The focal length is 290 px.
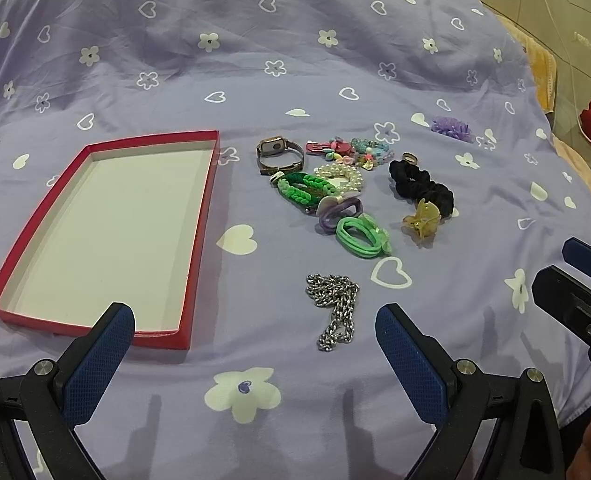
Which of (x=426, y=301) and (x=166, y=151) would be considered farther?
(x=166, y=151)

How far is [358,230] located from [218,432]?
209 mm

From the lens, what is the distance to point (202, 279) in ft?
0.74

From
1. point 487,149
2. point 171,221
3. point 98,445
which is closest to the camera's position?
point 98,445

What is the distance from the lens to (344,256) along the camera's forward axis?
0.832ft

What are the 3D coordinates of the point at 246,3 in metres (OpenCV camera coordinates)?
(-0.079, -0.473, 0.430)

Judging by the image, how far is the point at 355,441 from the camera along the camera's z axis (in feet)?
0.44

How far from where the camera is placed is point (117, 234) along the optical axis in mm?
256

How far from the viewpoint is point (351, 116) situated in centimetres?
43.6

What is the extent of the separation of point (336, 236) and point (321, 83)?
36.6cm

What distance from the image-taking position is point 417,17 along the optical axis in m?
0.48

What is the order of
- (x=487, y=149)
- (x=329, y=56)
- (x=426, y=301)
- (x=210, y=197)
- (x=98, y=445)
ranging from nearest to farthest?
(x=98, y=445)
(x=426, y=301)
(x=210, y=197)
(x=487, y=149)
(x=329, y=56)

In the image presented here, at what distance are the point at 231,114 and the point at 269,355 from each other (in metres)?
0.36

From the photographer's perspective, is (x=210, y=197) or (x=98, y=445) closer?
(x=98, y=445)

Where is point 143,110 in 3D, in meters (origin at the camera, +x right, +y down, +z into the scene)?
(-0.253, -0.220, 0.403)

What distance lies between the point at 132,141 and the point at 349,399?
0.40m

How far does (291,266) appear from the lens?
0.799 ft

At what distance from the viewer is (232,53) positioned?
46.3cm

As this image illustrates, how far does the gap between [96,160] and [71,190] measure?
0.248 feet

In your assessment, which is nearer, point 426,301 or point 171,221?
point 426,301

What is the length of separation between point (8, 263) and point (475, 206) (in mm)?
545

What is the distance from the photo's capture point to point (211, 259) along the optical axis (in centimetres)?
24.2

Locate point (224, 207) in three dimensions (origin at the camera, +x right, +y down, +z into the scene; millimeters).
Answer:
(-73, -34, 292)
